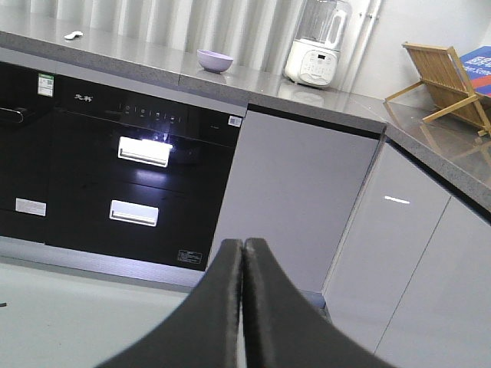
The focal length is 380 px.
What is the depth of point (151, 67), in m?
1.173
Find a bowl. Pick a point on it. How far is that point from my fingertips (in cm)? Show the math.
Where the fingertips would meet: at (245, 268), depth ~ 12.0 cm
Bowl: at (213, 61), depth ~ 137.2 cm
Ahead = object depth - fingertip depth = 137.2 - 12.0 = 125.2 cm
Right of the fingertips ~ -11.5 cm
Down from the fingertips ~ -43.3 cm
Distance = sqrt(ahead**2 + right**2 + down**2) = sqrt(125.2**2 + (-11.5)**2 + (-43.3)**2) = 133.0 cm
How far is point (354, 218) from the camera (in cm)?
140.1
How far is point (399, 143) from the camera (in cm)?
118.1
